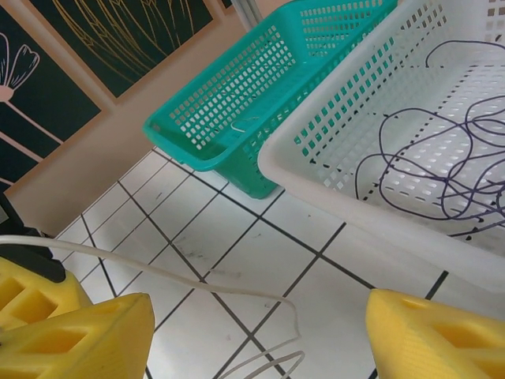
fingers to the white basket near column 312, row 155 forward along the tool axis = 22.1 centimetres
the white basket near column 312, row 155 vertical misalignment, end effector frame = 3.1 centimetres down
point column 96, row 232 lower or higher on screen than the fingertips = higher
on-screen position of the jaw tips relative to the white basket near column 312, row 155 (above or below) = below
